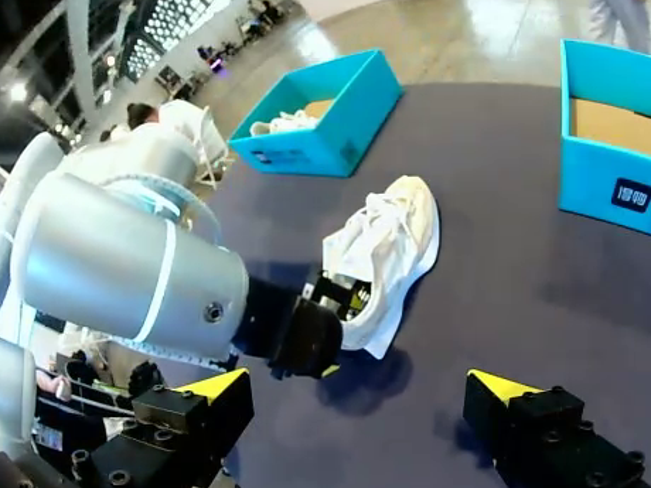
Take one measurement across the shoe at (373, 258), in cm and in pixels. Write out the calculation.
True span ~ 13.4 cm
Edges: (330, 235), (416, 282)
Span in pixels = sqrt((416 - 330)**2 + (282 - 235)**2) = 98 px
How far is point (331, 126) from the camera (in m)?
0.525
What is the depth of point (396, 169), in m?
0.550
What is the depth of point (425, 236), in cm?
40.9
